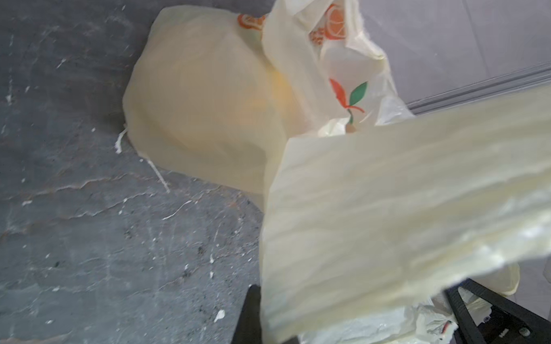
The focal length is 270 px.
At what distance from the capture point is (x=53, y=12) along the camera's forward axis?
201mm

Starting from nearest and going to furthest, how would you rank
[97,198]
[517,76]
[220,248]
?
[97,198] < [220,248] < [517,76]

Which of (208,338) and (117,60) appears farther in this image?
(208,338)

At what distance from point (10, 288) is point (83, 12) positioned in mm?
203

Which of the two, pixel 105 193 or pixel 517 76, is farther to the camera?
pixel 517 76

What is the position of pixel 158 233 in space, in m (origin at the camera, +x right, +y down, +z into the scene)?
(-0.106, 0.051, 0.244)

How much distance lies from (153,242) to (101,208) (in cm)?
5.2

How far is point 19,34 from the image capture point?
0.607 ft

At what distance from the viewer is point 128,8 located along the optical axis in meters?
0.247

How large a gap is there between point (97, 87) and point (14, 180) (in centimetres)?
8.8

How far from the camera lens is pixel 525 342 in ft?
0.752

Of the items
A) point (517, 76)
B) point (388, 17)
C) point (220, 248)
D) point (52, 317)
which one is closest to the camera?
point (52, 317)

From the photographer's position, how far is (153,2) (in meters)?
0.268

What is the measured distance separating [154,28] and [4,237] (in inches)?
7.66

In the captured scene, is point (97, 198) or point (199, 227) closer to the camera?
point (97, 198)

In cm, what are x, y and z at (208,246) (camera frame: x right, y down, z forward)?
(-6.9, 7.1, 28.2)

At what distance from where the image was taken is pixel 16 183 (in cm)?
17.7

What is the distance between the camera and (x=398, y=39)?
25.27 inches

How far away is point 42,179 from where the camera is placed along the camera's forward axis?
0.615ft

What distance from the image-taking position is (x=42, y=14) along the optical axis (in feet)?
0.644

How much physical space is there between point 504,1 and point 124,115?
734mm

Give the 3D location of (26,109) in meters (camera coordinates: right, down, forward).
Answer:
(-0.179, -0.042, 0.184)

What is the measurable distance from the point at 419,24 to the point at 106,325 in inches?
28.85
